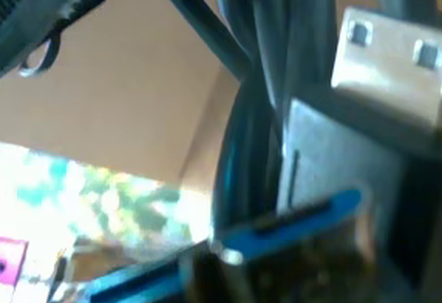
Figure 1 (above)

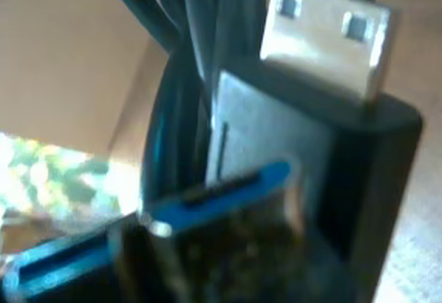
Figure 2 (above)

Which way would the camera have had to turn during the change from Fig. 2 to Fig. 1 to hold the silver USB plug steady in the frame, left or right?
right
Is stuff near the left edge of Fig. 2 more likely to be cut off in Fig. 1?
no
